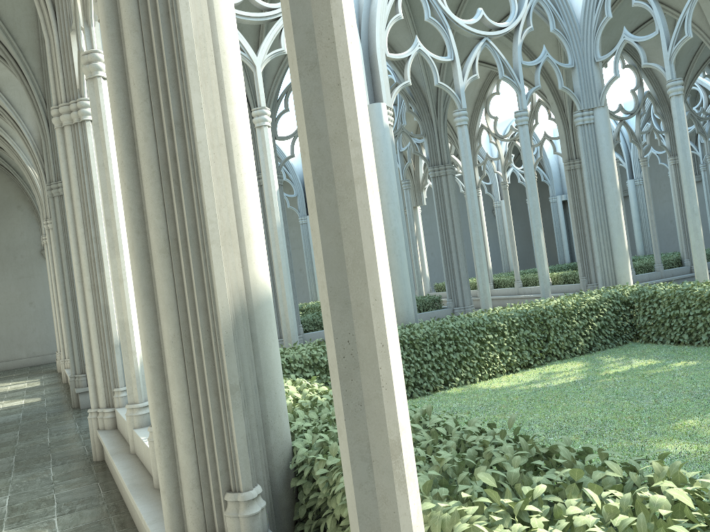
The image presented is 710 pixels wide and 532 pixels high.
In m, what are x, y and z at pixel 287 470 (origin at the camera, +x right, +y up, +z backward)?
(-0.34, -1.03, -3.09)

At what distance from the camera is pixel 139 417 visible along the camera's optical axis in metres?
5.56

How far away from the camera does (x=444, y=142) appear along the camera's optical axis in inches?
590

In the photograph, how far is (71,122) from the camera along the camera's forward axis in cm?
697

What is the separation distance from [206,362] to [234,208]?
76cm

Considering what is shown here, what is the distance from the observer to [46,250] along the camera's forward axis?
18141 millimetres

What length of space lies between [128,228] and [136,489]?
246cm

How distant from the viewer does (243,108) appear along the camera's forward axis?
10.3 ft

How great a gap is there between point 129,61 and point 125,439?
4481mm

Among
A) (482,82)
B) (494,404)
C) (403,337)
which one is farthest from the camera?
(482,82)

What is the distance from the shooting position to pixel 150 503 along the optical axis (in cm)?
415

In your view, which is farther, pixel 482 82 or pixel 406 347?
pixel 482 82

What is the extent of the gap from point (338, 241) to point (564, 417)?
5.08m

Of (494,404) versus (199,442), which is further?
(494,404)

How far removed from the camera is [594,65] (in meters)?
10.8

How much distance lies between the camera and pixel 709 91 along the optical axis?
25.7 meters

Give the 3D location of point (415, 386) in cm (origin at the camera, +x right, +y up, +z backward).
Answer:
(77, -153, -780)

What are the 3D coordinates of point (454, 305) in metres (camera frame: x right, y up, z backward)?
(2.42, -0.95, -14.97)

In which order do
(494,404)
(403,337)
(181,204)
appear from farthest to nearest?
(403,337) > (494,404) > (181,204)

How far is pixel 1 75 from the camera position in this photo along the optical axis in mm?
13866

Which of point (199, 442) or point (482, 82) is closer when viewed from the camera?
point (199, 442)

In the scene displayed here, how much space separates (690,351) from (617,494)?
7334 mm

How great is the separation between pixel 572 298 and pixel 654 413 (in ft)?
12.0
